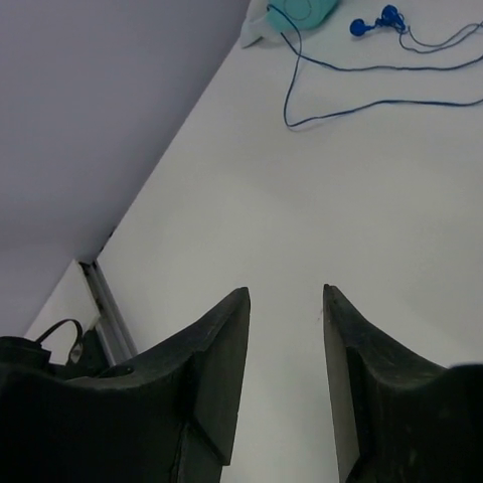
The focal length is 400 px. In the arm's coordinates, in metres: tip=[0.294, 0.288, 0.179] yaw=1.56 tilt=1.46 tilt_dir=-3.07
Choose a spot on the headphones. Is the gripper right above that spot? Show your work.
Headphones: at (392, 19)
Spot straight below the gripper: (436, 375)
Error right in the image ≈ 0.035 m (measured parallel to the ground, though from here the point appears left of the landing spot)
Error up in the image ≈ 0.329 m
Image right, in the arm's axes = (cos(yaw), sin(yaw)) = (cos(1.56), sin(1.56)) = (0.011, 1.000)
Image up, in the arm's axes = (-sin(yaw), cos(yaw)) = (-1.000, 0.011)
Move = error right × image right + error up × image up = 0.035 × (0.011, 1.000) + 0.329 × (-1.000, 0.011) = (-0.329, 0.039) m
Goal = tip + move = (0.294, 0.288) + (-0.329, 0.039) = (-0.035, 0.327) m
Length of the move = √((-0.329)² + 0.039²) = 0.331 m
Lined up (within 0.02 m)? 0.331 ≥ 0.02, so no
